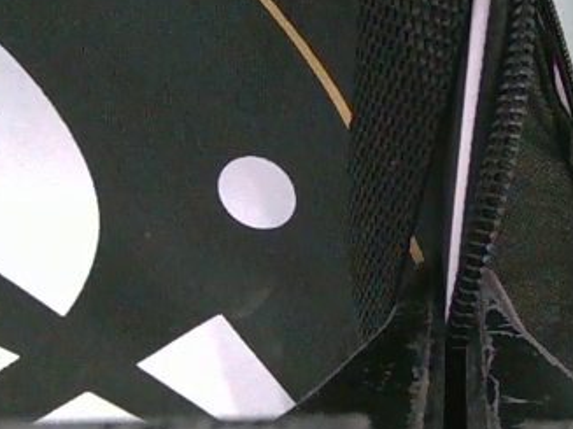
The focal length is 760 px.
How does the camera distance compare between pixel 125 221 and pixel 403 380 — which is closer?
pixel 403 380

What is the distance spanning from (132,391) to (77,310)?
0.084 feet

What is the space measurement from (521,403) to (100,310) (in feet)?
0.482

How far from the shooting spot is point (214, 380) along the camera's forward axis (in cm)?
21.5

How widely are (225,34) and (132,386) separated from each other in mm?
94

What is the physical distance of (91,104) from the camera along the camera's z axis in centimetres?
19.7

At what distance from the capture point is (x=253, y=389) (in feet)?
0.713

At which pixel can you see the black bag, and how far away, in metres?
(74,30), 0.191 metres

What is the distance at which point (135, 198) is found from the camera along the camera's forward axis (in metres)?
0.203

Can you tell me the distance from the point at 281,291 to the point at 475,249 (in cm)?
10.8

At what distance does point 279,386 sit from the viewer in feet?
0.717

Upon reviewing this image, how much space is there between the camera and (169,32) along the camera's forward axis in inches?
7.58

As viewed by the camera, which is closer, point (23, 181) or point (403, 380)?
point (403, 380)

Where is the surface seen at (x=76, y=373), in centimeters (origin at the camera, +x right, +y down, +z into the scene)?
(-5.1, 4.0, 20.9)

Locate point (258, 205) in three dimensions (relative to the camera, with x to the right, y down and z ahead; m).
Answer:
(-0.006, -0.002, 0.207)

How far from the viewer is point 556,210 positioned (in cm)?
22.3

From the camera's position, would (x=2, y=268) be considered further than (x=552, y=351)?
No

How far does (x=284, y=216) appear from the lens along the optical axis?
0.208m
